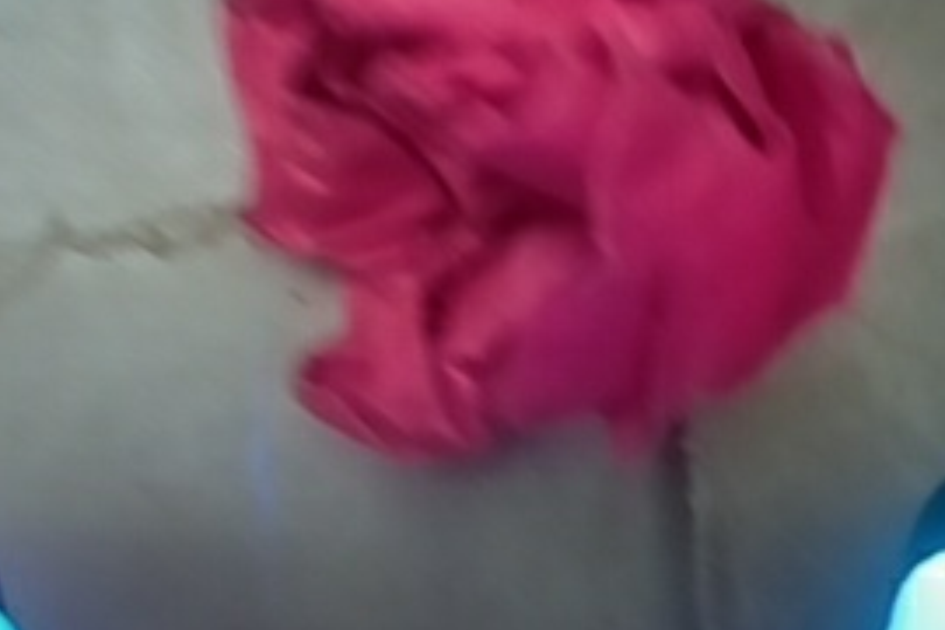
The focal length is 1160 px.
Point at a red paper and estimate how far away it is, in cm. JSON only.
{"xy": [582, 173], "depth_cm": 7.5}
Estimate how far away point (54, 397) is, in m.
0.120
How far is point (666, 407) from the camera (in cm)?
8.3
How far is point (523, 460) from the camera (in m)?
0.124
